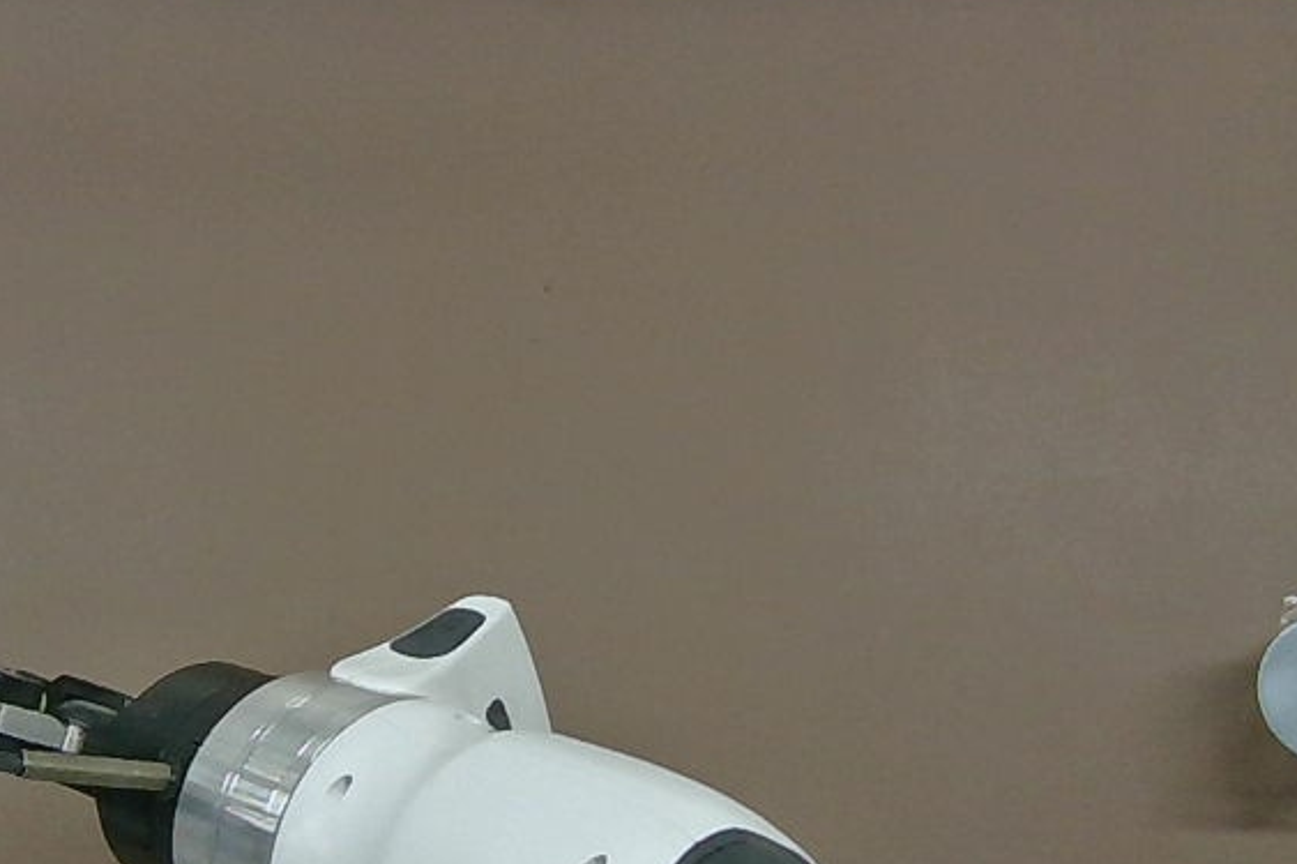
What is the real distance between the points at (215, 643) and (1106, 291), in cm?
55.0
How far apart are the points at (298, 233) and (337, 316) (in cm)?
5.7
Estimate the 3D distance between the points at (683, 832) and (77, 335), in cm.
64.8
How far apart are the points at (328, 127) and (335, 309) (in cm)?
11.3
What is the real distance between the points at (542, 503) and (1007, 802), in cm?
30.5
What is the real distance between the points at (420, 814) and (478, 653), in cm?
10.4
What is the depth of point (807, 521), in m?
0.89
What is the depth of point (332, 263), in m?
0.91
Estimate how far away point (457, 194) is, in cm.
91.9
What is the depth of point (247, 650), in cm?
87.6
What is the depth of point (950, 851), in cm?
86.0
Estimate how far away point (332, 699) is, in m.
0.44
